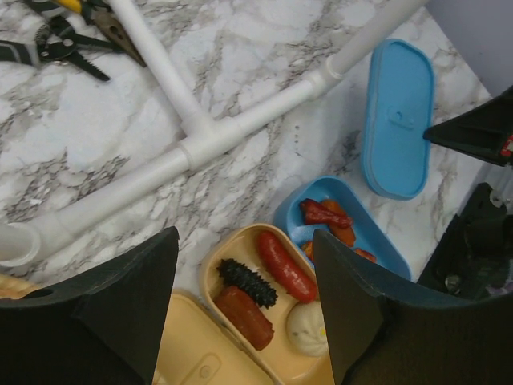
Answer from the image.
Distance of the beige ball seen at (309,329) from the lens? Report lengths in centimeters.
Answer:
32.9 centimeters
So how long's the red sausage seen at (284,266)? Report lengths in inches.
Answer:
3.7 inches
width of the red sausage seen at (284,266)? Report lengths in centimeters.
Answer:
2.8 centimeters
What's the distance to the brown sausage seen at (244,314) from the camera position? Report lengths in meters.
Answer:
0.314 meters
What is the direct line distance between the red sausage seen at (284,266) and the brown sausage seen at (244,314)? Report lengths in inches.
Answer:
2.5 inches
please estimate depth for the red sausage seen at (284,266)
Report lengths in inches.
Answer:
13.2 inches
